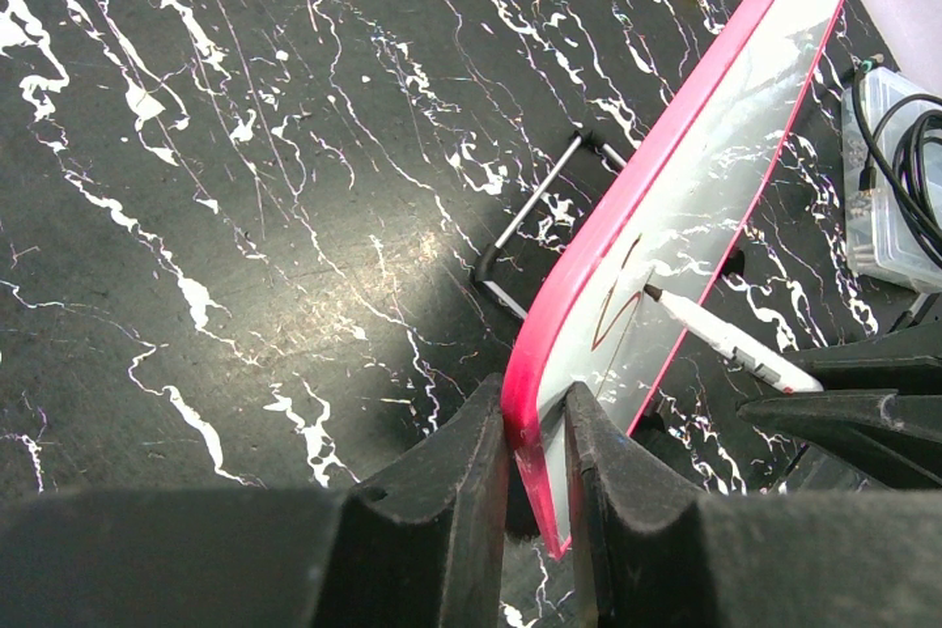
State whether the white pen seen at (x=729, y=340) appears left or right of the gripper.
right
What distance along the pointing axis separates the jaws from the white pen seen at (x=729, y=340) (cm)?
3.0cm
